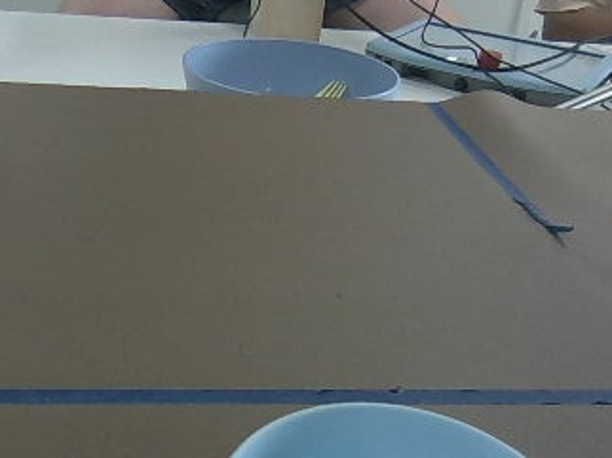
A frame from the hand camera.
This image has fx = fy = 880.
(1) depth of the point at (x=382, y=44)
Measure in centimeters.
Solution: 121.6 centimeters
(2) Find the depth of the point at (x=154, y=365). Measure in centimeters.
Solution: 36.2 centimeters
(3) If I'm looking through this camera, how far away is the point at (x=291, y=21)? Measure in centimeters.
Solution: 128.4 centimeters
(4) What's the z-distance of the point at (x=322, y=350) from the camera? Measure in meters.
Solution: 0.388 meters
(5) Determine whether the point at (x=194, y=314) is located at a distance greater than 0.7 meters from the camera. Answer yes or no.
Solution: no
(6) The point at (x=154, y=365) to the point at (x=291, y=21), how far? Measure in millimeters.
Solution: 986 millimeters
